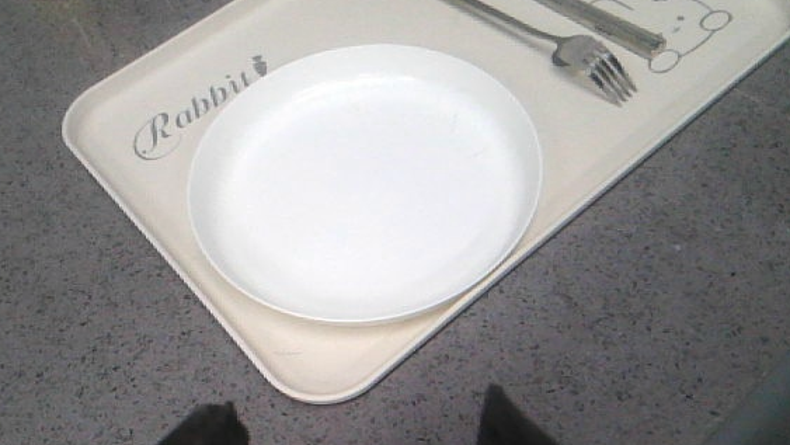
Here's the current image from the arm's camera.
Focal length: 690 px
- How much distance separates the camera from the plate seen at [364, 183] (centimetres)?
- 37.3 centimetres.
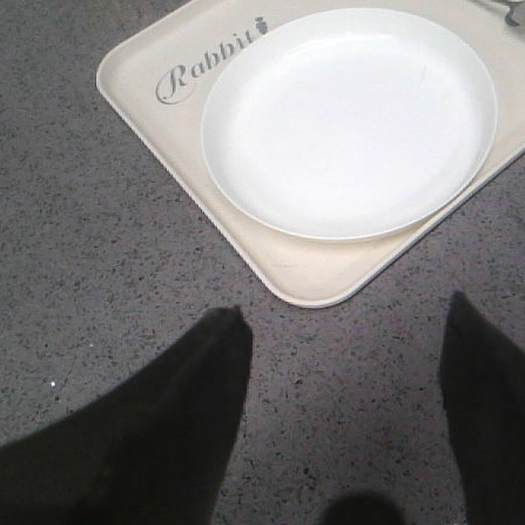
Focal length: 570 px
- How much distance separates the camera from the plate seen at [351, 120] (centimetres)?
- 37.4 centimetres.
